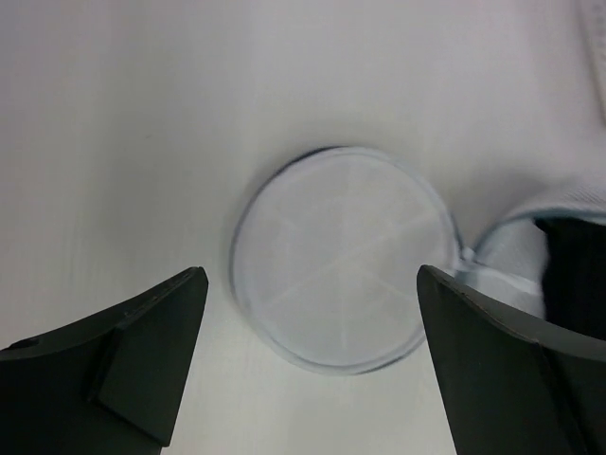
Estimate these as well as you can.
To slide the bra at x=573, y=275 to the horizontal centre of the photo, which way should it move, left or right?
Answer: Left.
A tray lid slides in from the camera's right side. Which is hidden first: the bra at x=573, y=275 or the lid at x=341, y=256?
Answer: The bra.
